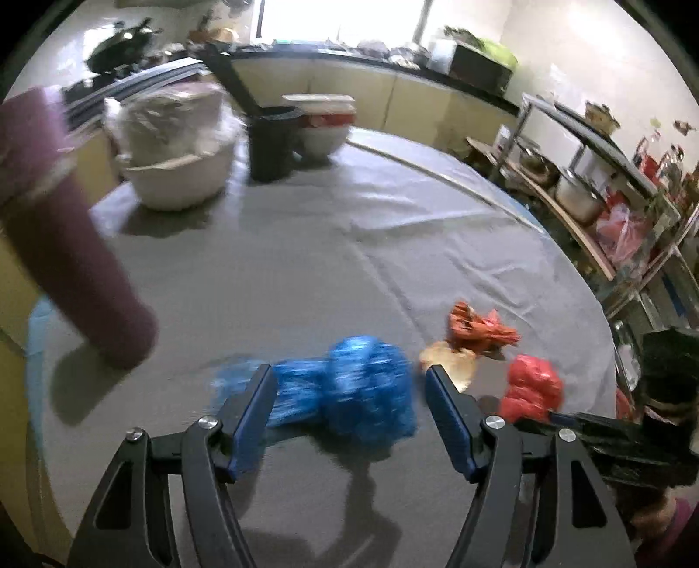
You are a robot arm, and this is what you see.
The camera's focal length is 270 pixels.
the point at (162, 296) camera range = 8.2 inches
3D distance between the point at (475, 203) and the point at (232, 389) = 18.0 inches
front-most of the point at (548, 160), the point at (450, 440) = the point at (450, 440)
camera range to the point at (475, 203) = 16.3 inches
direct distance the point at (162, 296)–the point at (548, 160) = 44.1 inches
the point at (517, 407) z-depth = 6.0 inches
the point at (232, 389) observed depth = 5.8 inches
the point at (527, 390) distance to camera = 6.1 inches
